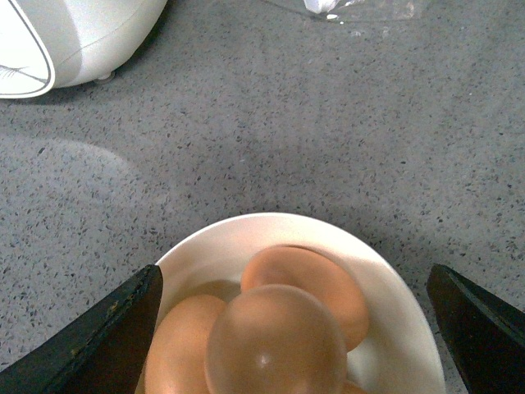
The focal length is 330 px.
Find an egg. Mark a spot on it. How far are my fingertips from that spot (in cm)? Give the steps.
Where the fingertips would meet: at (289, 274), depth ≈ 10.0 cm
Egg: at (292, 266), depth ≈ 13.0 cm
Forward = object depth - fingertip depth = 13.0 - 10.0 = 3.0 cm
Right of the fingertips ≈ 0.4 cm
Down from the fingertips ≈ 0.4 cm
Distance = √(forward² + right² + down²) = √(3.0² + 0.4² + 0.4²) = 3.1 cm
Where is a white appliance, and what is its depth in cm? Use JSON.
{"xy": [57, 43], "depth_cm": 20.0}
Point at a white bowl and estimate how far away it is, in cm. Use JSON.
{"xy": [396, 361], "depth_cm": 12.1}
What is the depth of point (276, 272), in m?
0.13
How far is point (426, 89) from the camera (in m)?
0.23
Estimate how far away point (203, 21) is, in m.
0.30
